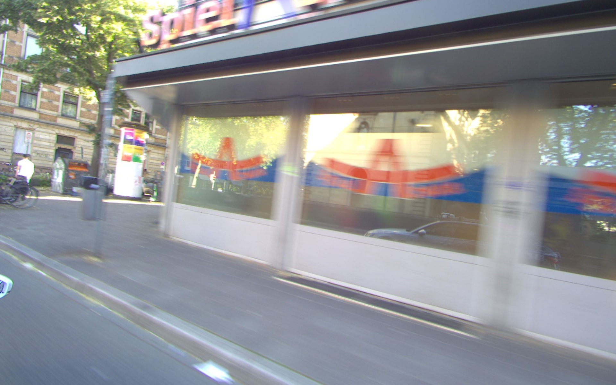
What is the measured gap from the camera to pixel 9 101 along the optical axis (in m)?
25.4

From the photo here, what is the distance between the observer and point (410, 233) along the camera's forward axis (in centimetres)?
448

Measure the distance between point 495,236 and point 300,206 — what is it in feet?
9.68

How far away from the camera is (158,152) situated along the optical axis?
3342cm

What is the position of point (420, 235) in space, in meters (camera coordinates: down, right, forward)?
(0.45, 1.55, 4.41)

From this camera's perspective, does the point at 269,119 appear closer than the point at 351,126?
No

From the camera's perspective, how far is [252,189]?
1038cm

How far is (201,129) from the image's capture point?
689 centimetres

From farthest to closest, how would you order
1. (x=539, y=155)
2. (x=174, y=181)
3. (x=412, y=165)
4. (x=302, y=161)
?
(x=174, y=181) → (x=302, y=161) → (x=412, y=165) → (x=539, y=155)

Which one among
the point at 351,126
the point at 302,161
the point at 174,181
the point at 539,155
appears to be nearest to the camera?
the point at 539,155

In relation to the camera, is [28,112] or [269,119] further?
[28,112]

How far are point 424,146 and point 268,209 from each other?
21.8 feet

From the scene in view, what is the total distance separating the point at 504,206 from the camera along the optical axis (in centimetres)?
385

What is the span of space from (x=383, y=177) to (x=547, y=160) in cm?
199

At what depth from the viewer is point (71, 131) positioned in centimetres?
2819

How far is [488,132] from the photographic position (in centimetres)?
407

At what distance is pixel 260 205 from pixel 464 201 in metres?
7.17

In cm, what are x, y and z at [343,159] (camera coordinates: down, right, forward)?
(-65, 55, 509)

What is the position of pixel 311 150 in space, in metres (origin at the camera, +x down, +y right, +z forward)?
(-0.83, 0.04, 5.46)

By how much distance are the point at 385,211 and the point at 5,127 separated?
33.2 m

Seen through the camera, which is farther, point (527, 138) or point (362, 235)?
point (362, 235)

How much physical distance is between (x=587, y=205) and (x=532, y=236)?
625mm

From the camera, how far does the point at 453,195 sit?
4233 mm
